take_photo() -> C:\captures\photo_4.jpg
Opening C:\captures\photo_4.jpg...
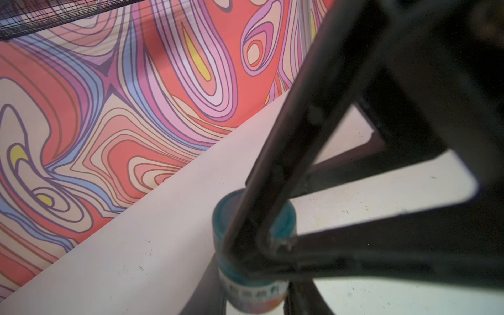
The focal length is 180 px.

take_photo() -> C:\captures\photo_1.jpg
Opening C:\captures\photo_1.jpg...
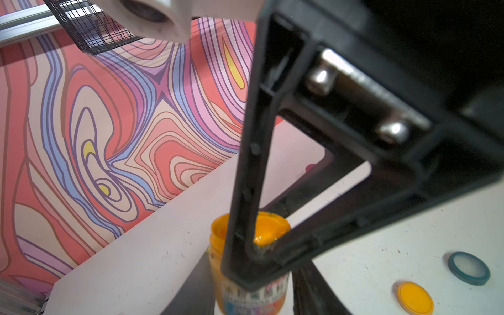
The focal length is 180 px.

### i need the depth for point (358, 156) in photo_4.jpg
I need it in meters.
0.080

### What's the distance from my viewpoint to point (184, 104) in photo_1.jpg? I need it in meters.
0.513

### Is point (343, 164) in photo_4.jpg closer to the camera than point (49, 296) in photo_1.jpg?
yes

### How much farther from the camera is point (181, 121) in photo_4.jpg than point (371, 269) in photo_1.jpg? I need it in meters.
0.275

